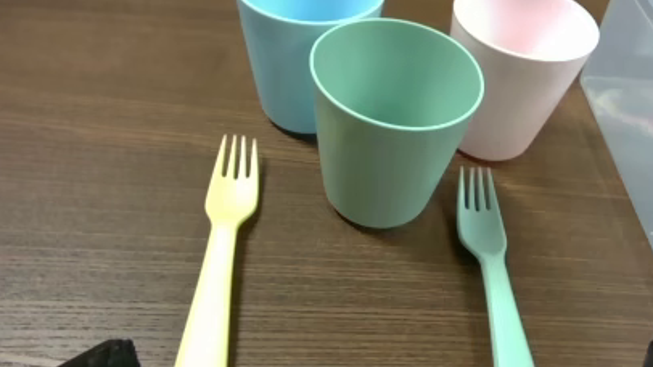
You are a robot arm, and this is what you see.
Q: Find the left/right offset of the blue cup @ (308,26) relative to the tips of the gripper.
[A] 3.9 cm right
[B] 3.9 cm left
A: B
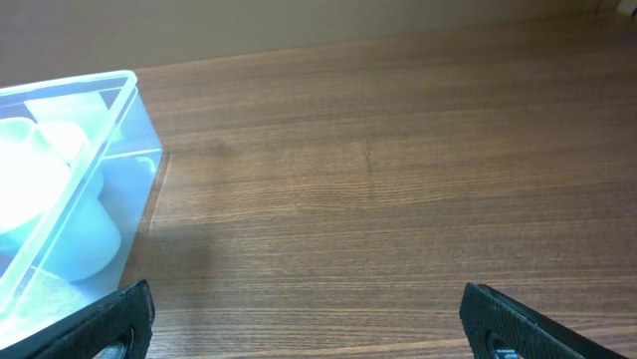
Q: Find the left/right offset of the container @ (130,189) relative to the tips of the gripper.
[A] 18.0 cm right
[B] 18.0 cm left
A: B
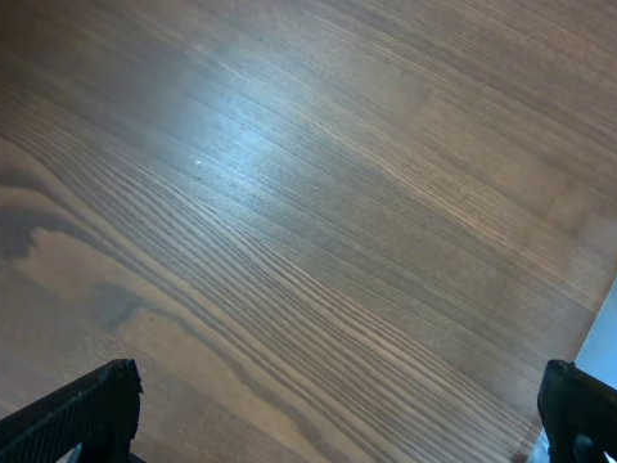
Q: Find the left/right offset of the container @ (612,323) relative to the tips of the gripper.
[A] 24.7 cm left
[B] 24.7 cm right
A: B
